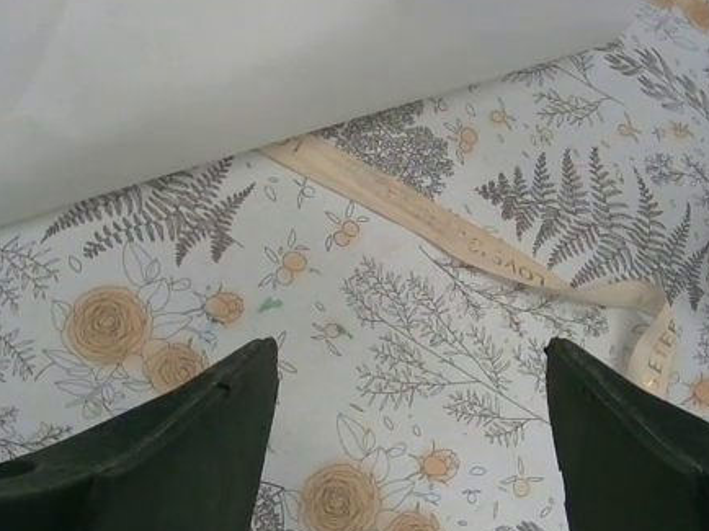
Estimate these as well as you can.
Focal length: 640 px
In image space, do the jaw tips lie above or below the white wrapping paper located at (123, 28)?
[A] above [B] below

[B] below

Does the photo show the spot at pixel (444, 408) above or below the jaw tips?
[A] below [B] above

[A] below

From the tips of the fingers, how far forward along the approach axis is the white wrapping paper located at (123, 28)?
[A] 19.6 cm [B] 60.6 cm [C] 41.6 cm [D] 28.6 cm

[A] 19.6 cm

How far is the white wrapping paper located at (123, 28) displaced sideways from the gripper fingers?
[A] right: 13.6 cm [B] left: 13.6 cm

[B] left: 13.6 cm

